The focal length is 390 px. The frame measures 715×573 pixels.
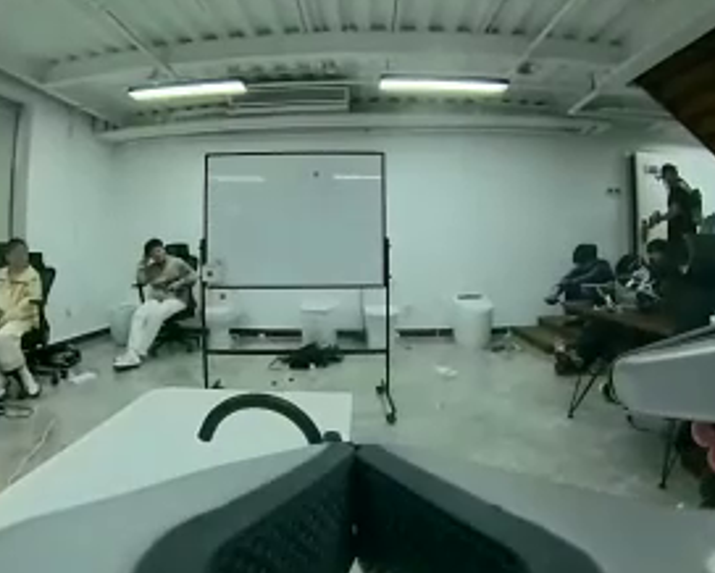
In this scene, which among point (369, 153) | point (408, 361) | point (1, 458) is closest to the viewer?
point (1, 458)

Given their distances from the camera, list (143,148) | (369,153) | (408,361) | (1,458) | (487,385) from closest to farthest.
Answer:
(1,458) → (369,153) → (487,385) → (408,361) → (143,148)

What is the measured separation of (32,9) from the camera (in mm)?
1935

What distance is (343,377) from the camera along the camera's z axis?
3.13 meters

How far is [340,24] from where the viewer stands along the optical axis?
2.70m

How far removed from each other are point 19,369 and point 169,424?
2038 millimetres

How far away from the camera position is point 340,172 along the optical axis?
240.2 centimetres

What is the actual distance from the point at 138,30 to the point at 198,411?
9.727 feet

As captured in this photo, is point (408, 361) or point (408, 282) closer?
point (408, 361)

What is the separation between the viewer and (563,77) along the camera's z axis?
340.4 centimetres

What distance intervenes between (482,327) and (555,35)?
2.74 metres

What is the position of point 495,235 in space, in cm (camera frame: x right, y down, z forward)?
(156.6, -57.0, 434.8)

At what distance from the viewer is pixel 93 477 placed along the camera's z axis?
87.6cm

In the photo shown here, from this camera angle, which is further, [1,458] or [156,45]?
[156,45]

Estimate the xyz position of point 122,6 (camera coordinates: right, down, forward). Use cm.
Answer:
(-166.2, -195.3, 215.4)

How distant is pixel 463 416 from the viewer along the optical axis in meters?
2.38

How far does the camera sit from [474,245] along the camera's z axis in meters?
4.36

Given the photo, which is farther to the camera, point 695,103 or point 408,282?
point 408,282

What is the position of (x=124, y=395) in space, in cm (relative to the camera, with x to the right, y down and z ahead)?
(-165.7, 80.5, 257.4)

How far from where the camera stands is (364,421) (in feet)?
7.66

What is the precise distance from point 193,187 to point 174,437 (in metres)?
3.69

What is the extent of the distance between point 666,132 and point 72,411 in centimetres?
677.1

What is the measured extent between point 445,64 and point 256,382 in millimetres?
3249
